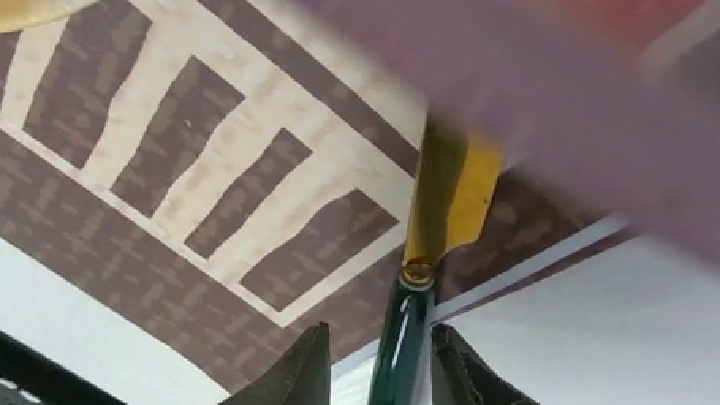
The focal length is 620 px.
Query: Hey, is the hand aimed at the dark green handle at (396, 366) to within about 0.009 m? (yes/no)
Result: No.
